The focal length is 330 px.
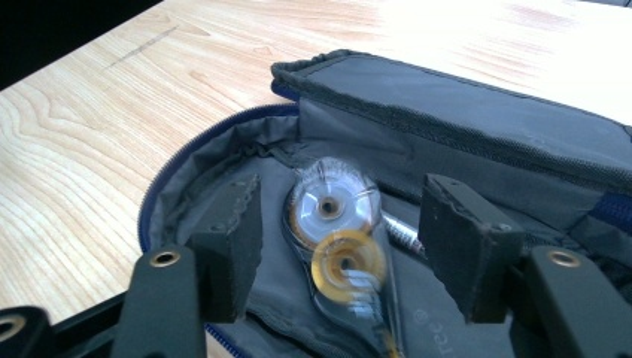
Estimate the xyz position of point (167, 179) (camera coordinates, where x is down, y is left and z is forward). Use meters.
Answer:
(0.001, 0.073, 0.160)

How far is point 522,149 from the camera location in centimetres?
14.1

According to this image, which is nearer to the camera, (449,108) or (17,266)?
(449,108)

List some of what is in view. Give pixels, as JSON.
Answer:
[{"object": "clear correction-tape dispenser", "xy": [336, 246]}]

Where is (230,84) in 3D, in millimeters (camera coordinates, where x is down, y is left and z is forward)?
(-81, 73, 276)

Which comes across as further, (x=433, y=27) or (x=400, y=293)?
(x=433, y=27)

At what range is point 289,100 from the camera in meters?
0.206

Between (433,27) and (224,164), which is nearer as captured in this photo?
(224,164)

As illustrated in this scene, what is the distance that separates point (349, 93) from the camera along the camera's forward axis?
0.572 ft

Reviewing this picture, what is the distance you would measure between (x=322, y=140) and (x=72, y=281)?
16.4cm

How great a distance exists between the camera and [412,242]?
0.158m

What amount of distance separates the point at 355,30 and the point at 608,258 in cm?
25.5

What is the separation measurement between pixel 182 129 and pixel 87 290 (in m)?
0.125

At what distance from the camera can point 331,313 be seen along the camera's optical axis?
0.133 m

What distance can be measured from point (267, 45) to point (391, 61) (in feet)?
0.439

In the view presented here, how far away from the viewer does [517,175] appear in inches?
5.85

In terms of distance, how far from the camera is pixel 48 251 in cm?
19.6

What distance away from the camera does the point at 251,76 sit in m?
0.278
